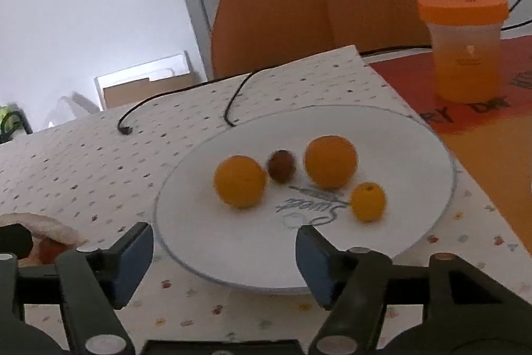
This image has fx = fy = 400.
> In this frame rotated by 180 degrees, is the small orange fruit at column 238, row 178 to the right or left of the orange-lidded cup?
A: right
B: left
A
> If you swept your gaze across the photo from one side edge to the other, which edge, left or right, should you start from to reach the orange-lidded cup as late as possible?
A: left
B: right
A
